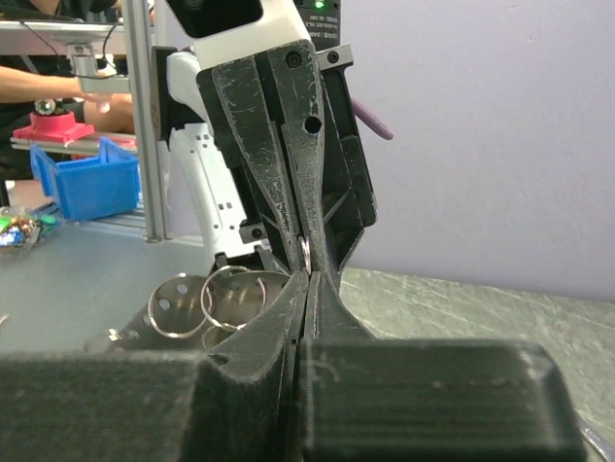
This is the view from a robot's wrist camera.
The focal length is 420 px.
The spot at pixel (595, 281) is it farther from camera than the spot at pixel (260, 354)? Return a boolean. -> true
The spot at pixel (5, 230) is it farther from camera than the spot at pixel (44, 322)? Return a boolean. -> true
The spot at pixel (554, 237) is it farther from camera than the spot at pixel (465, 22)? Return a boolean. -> true
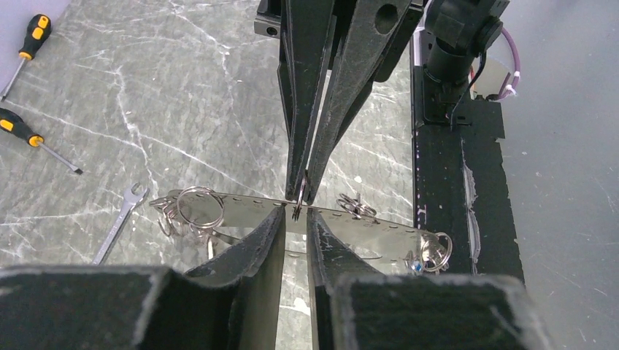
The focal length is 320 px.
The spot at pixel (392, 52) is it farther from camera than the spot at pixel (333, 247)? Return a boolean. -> true
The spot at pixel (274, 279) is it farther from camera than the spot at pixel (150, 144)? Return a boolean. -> false
